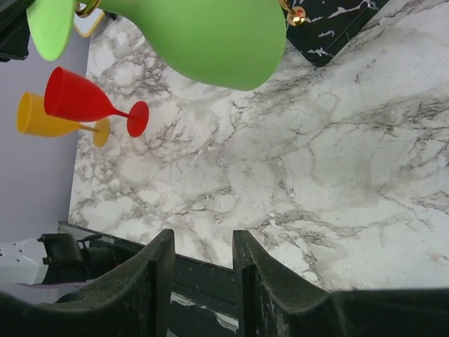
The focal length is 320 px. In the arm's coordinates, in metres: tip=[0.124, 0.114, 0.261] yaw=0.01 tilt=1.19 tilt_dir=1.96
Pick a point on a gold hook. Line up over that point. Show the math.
Gold hook: at (82, 12)
Spot straight below the gripper: (371, 240)
Gap right in the image ≈ -0.065 m
Gap up in the image ≈ 0.132 m
Image right, in the arm's axes = (cos(yaw), sin(yaw)) = (cos(0.01), sin(0.01)) = (1.000, 0.010)
Image up, in the arm's axes = (-sin(yaw), cos(yaw)) = (-0.010, 1.000)
Move = gap right × image right + gap up × image up = -0.065 × (1.000, 0.010) + 0.132 × (-0.010, 1.000) = (-0.066, 0.131) m
Goal = tip + move = (0.124, 0.114) + (-0.066, 0.131) = (0.058, 0.245) m
Distance to move = √((-0.066)² + 0.131²) = 0.147 m
Already lined up (within 0.02 m)? 0.147 ≥ 0.02, so no
